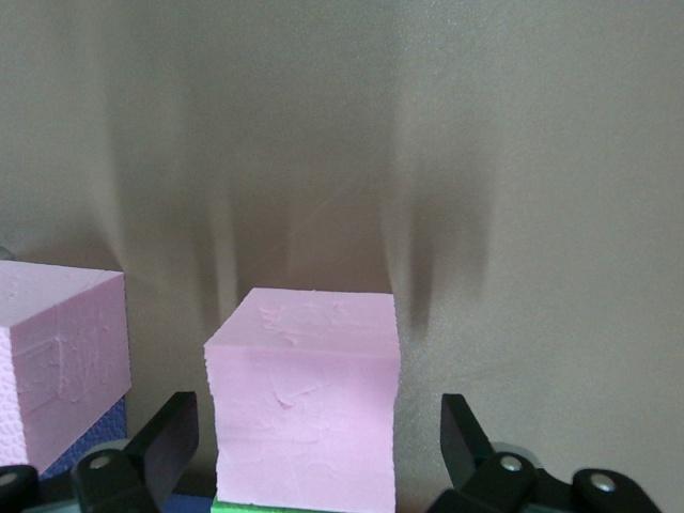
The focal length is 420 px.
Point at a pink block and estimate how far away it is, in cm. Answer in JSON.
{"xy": [65, 371], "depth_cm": 15.5}
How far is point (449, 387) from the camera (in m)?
0.19
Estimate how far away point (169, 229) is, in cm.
18.1
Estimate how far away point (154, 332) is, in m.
0.19
